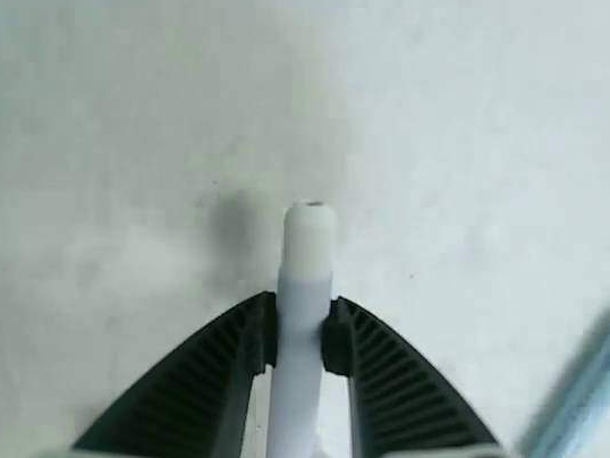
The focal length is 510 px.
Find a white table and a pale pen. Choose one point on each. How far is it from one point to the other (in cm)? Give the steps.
White table: at (107, 130), depth ≈ 13.5 cm
Pale pen: at (297, 390), depth ≈ 13.2 cm
Gap in the image plane ≈ 8.4 cm
Depth gap = 13.5 - 13.2 = 0.3 cm
Total distance = √(gap in the image plane² + depth gap²) = √(8.4² + 0.3²) = 8.4 cm
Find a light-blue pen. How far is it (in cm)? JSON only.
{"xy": [594, 386], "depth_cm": 16.1}
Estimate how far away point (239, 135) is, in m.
0.136
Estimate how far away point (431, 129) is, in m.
0.138
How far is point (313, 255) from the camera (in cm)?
11.8
